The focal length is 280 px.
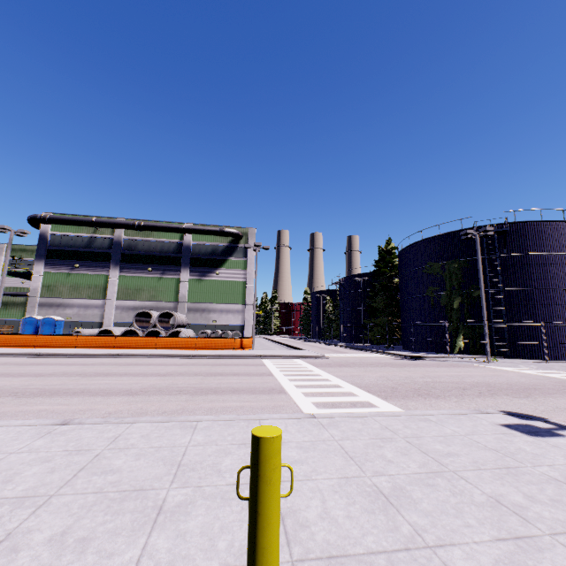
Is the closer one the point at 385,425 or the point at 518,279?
the point at 385,425

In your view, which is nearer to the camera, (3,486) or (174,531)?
(174,531)

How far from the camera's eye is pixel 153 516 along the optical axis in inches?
113

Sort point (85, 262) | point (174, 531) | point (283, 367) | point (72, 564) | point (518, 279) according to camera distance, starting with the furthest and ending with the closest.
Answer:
point (85, 262) → point (518, 279) → point (283, 367) → point (174, 531) → point (72, 564)

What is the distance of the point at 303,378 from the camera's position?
12.8 metres

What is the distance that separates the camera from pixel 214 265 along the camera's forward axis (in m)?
35.6

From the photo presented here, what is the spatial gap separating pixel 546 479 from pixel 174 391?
9448 mm

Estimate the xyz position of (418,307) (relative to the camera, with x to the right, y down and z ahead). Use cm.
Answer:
(1492, 267, 3111)

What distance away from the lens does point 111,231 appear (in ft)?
113

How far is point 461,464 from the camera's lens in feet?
13.6

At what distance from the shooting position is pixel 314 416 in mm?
6211

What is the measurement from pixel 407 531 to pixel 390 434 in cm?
273

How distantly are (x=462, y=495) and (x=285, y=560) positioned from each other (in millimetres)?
2346

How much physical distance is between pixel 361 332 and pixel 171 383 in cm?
4160

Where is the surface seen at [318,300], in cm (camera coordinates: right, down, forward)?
(916, 441, 7238)

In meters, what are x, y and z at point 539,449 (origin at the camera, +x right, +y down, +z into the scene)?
(4.30, 2.80, 4.75)

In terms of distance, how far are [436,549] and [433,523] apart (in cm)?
38

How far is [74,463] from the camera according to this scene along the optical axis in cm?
392

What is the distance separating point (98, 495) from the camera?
10.5 feet

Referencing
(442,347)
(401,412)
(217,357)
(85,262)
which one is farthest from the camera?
(85,262)

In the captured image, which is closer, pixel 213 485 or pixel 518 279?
pixel 213 485

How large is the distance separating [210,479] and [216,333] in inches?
1256

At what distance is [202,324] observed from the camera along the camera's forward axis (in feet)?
112
